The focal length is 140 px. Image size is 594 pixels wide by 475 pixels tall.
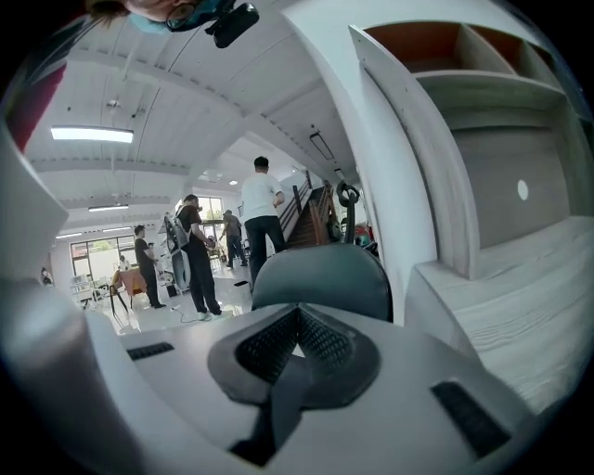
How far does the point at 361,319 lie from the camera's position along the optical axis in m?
0.073

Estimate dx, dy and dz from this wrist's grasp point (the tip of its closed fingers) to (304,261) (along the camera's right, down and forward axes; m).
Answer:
(0.029, 0.023, 0.301)

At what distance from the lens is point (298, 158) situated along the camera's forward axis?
3160mm

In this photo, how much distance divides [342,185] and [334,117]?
2.245 meters

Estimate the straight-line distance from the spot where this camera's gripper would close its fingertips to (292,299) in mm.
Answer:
323

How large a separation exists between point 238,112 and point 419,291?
2559 millimetres

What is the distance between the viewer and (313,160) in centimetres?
369.7

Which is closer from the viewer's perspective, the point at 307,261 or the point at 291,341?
the point at 291,341

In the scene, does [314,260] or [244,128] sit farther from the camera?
[244,128]

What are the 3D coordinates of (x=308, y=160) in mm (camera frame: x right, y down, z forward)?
(305, -2054, 3526)

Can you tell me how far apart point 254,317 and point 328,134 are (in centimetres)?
350.4

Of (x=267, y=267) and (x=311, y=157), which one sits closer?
(x=267, y=267)

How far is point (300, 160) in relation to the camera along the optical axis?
3.285 meters

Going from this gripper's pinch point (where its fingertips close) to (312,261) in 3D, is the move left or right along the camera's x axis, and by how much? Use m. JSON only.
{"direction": "right", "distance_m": 0.050}

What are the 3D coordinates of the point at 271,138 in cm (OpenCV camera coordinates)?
(-47.8, -179.1, 226.4)

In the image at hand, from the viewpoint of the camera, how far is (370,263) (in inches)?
12.04

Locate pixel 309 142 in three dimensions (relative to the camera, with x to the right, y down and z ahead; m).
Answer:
(0.280, -2.143, 2.866)

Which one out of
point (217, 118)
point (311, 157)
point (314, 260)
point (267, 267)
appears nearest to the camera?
point (314, 260)

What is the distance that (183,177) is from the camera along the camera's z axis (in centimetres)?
259.8

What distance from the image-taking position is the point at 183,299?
7.301 ft

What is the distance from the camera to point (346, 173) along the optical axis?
5.042 metres

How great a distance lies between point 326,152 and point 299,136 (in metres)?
0.700

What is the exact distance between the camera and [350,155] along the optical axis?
11.974 ft

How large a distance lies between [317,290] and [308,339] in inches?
11.39

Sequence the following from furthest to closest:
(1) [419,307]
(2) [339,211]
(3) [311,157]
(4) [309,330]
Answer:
(2) [339,211] → (3) [311,157] → (1) [419,307] → (4) [309,330]

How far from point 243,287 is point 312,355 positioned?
2.107 meters

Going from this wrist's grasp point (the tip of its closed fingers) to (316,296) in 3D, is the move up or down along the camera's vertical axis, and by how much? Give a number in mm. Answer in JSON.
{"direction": "down", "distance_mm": 113}
